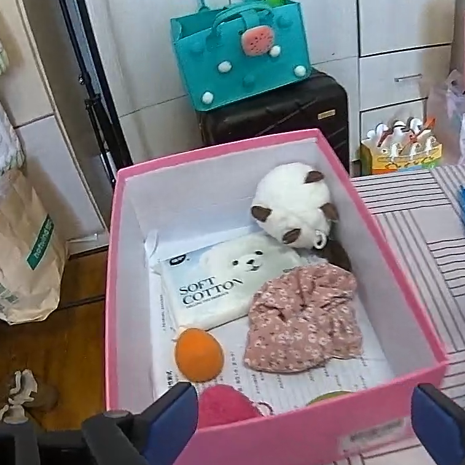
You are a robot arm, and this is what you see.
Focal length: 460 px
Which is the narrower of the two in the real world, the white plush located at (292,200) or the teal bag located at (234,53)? The white plush.
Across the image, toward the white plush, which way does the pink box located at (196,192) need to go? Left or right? Right.
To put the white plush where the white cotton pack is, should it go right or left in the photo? Left.
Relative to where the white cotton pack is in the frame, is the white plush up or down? Up.
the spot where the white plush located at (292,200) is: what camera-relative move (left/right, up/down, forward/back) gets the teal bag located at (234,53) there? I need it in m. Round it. Right by 0.14 meters, down by 0.42 meters, back by 0.48 meters.
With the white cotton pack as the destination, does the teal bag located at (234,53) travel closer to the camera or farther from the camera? Closer.
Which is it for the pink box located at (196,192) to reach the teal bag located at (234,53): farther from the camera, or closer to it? Farther.
